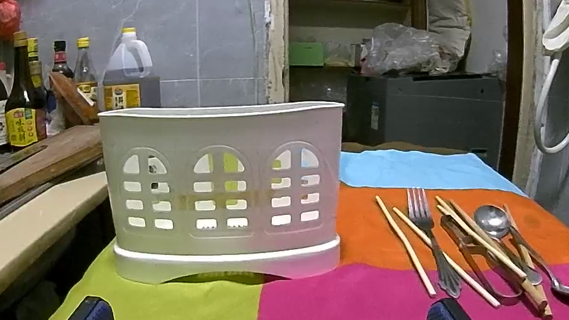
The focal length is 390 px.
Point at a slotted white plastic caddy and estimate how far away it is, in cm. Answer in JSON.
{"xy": [223, 187], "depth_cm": 27.2}
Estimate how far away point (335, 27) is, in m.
2.064
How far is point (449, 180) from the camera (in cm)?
50.5
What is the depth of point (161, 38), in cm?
86.2
